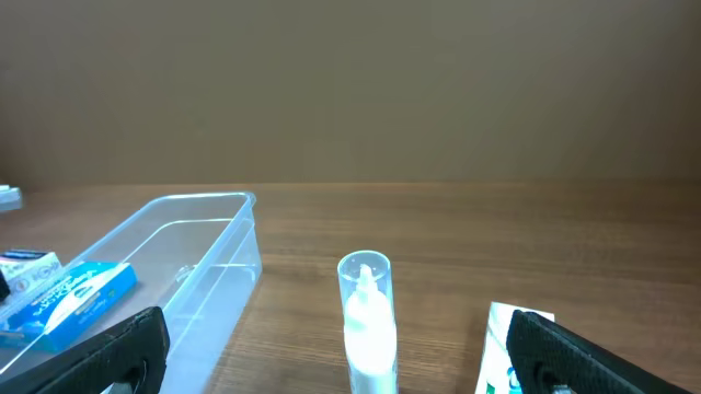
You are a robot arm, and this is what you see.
Q: Would a 30 inches advance along the gripper axis leave the fingertips short of the level of the container located at column 186, row 244?
A: no
Q: Relative to the bottle, is the container located at column 186, row 244 closer to or farther from the camera?
A: farther
Q: Which way must the container located at column 186, row 244 move to be centred horizontally in the photo, right or left?
A: right
Q: Imagine someone sliding the bottle over to the container located at column 186, row 244. Right or left, in the image?
A: left
